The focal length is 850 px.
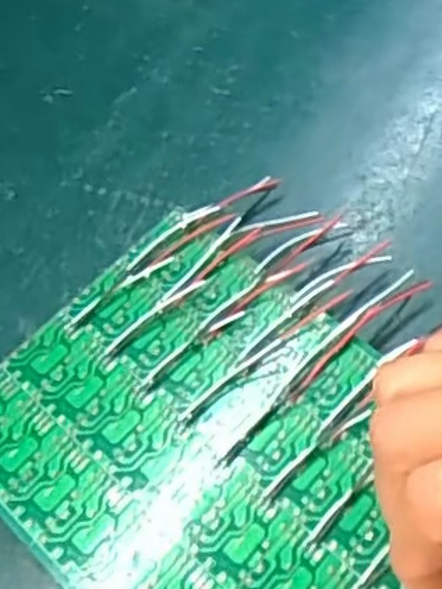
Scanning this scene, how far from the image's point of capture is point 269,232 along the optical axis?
1.050ft

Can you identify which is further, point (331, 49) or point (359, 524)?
point (331, 49)

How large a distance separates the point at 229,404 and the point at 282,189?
0.097 metres

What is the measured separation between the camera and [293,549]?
0.262m

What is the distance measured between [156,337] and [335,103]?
13.7cm

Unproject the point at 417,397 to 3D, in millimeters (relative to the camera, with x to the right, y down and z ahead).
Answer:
(54, 28, 233)

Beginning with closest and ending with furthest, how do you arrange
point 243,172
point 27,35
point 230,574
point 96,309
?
point 230,574
point 96,309
point 243,172
point 27,35

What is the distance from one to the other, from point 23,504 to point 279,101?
0.196 meters

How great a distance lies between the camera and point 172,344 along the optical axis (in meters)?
0.300

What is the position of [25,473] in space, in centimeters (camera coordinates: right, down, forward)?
(-6.2, 5.6, 28.3)

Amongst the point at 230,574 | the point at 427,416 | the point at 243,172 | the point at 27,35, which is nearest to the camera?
the point at 427,416

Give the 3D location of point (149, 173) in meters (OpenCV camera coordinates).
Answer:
(-0.030, -0.051, 0.357)

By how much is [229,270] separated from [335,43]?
138 mm

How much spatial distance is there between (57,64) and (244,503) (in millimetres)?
226

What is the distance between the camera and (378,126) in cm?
35.3

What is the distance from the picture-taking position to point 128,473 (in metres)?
0.280

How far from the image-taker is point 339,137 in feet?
1.155

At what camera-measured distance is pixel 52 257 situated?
34.1 centimetres

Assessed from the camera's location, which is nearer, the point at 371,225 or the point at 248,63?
the point at 371,225

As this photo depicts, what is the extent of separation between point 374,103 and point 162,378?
15.4 centimetres

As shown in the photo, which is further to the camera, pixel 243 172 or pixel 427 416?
pixel 243 172

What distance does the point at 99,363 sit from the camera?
0.300m

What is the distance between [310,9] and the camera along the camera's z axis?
1.296 ft
